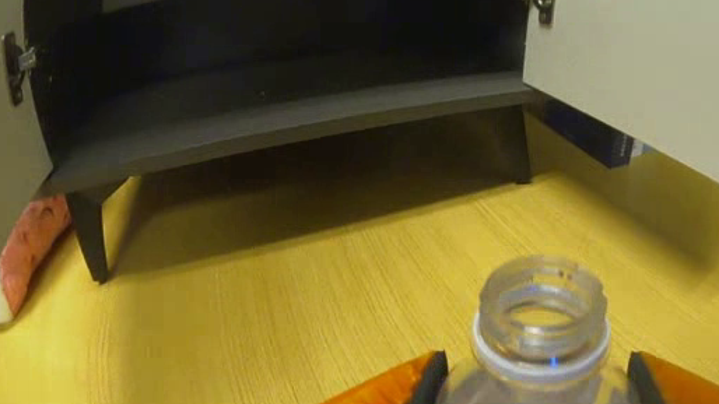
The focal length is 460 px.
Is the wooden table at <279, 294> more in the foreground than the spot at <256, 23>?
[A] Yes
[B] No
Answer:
A
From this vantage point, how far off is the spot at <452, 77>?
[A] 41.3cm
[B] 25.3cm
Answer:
A
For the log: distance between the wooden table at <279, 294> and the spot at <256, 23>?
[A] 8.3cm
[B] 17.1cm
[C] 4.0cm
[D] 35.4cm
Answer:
D
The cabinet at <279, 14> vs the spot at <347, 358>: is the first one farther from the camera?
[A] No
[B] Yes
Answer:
B
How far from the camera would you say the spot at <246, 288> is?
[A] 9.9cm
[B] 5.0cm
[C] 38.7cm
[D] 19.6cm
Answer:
C
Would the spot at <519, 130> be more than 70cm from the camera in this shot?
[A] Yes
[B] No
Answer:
B
